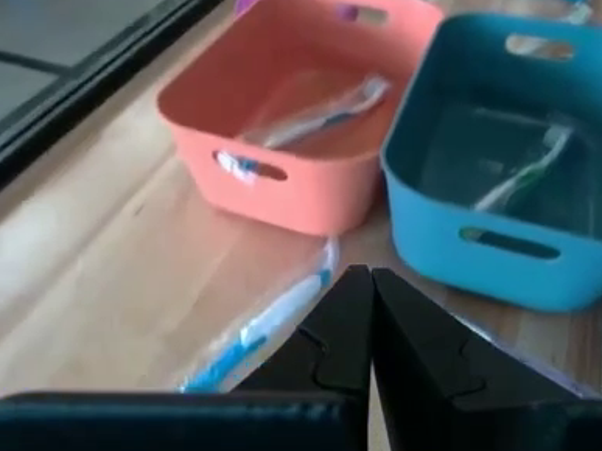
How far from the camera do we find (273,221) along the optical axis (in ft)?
1.09

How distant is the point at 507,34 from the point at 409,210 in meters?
0.19

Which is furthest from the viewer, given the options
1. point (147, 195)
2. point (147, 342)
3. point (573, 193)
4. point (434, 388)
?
point (147, 195)

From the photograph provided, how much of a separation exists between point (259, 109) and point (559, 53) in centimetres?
23.8

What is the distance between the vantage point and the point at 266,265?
32.2 centimetres

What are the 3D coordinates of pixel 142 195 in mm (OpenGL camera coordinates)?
(-116, 22, -374)

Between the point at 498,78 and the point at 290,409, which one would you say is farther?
the point at 498,78

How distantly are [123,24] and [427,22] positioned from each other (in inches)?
96.64

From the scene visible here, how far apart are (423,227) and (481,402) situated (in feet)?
0.70

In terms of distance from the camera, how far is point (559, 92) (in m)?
0.37

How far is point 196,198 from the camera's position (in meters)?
0.37

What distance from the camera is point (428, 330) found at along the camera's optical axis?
2.95 inches

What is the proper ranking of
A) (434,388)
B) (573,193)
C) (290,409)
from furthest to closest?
(573,193) > (434,388) > (290,409)

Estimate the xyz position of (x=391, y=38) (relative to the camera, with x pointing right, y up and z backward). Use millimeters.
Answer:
(74, 154, -405)

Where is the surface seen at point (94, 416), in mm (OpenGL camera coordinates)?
(-14, -13, -35)

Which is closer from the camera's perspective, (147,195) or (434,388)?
(434,388)

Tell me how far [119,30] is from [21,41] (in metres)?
0.45

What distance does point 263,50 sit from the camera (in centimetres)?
41.6

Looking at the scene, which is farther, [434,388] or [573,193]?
[573,193]

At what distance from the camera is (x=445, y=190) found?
352 millimetres

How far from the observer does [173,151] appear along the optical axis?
406mm

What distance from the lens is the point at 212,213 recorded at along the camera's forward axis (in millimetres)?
356

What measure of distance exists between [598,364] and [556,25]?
23.2 cm
